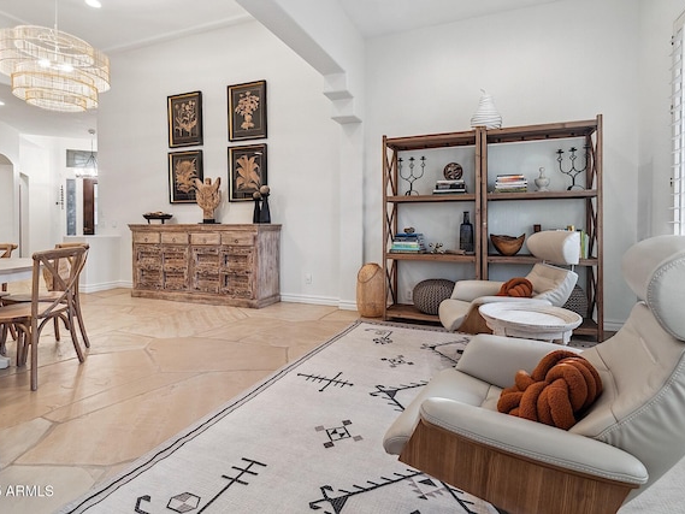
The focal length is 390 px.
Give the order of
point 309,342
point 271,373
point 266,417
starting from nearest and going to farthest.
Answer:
point 266,417 → point 271,373 → point 309,342

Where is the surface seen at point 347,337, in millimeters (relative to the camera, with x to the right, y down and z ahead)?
(44, 724, 3504)

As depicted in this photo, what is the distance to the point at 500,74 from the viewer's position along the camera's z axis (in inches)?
161

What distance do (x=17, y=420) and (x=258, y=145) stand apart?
3963 millimetres

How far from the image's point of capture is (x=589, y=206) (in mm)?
3713

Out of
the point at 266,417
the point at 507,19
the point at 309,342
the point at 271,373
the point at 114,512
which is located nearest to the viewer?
the point at 114,512

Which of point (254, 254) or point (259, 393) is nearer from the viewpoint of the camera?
point (259, 393)

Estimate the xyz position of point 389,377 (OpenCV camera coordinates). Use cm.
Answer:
(31, 79, 256)

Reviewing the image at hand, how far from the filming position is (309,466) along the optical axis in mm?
1614

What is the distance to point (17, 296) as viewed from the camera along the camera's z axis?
3123 millimetres

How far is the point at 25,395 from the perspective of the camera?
2.37 metres

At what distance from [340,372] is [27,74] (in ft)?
13.5

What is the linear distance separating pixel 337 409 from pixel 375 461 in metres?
0.50

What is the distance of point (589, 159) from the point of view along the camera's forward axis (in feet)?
12.1

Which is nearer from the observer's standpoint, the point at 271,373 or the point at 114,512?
the point at 114,512

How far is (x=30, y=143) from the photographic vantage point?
9.66 m

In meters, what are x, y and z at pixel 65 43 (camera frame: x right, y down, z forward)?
(-2.78, -2.14, 4.01)

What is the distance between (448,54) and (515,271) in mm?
2483

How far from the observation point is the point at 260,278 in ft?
15.9

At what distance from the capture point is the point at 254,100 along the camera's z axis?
5.18 m

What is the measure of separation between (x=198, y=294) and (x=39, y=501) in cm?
379

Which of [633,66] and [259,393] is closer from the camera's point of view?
[259,393]

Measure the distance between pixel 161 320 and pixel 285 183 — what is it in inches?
87.2
